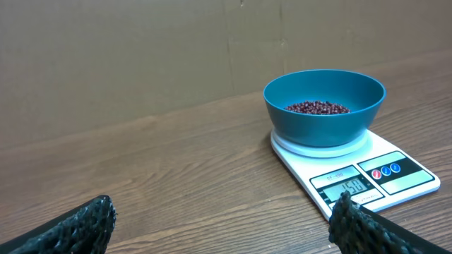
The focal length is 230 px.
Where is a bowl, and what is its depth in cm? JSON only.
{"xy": [325, 106], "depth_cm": 37.6}
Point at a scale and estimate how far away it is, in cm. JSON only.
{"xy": [367, 179], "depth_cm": 28.6}
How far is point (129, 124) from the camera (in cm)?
56.9
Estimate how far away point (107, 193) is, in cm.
36.1
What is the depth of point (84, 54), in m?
0.507
